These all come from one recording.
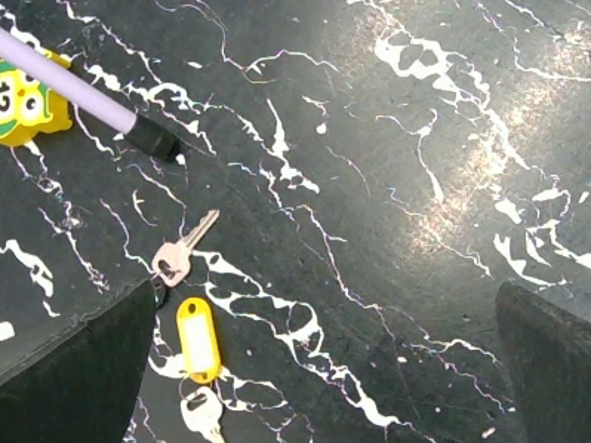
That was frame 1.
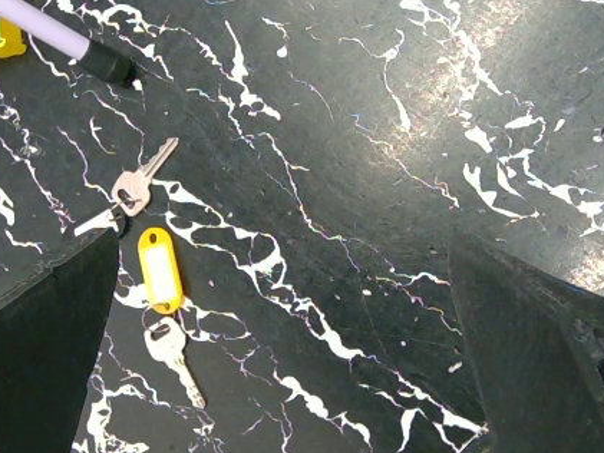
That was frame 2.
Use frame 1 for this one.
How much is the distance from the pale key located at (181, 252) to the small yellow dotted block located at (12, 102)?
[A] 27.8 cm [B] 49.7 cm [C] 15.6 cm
C
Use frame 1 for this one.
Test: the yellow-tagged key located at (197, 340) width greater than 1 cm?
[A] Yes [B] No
A
